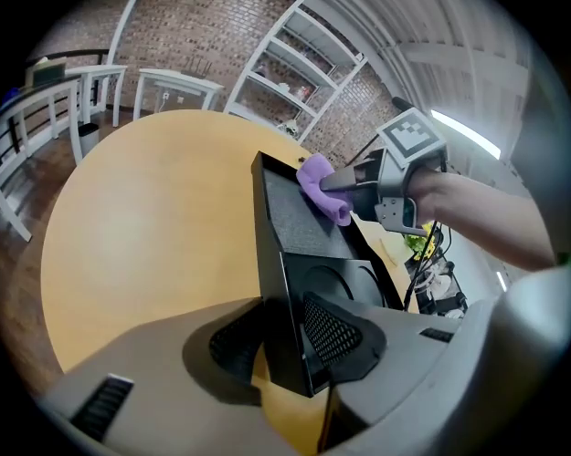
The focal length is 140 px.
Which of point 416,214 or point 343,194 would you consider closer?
point 416,214

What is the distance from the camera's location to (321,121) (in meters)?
1.889

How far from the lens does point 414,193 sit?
0.129 m

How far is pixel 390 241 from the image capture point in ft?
1.373

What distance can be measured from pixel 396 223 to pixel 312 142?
2.536 meters

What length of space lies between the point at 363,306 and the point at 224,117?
59.7 centimetres

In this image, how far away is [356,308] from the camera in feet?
0.248

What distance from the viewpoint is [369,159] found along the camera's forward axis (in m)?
0.160

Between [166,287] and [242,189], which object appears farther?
[242,189]

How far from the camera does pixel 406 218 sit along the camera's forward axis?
0.141m

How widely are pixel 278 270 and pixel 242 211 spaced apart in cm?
9.6

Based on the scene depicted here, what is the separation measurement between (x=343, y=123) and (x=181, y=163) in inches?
107.97

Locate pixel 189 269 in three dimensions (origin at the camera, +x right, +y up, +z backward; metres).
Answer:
(-0.082, -0.036, -0.102)

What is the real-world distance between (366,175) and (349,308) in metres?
0.173

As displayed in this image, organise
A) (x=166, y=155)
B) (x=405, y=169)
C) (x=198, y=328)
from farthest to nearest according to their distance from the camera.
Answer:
(x=166, y=155), (x=405, y=169), (x=198, y=328)

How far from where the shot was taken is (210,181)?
174 millimetres

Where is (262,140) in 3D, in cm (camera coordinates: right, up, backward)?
(-7.6, 28.8, -40.6)

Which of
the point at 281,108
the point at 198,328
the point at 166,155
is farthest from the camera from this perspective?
the point at 281,108

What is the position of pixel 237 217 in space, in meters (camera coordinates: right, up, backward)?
(-0.059, 0.013, -0.164)

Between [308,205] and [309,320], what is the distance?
18.2cm

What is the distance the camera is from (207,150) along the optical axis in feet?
0.704

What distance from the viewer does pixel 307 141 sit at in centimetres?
214.3

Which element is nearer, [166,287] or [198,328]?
[198,328]
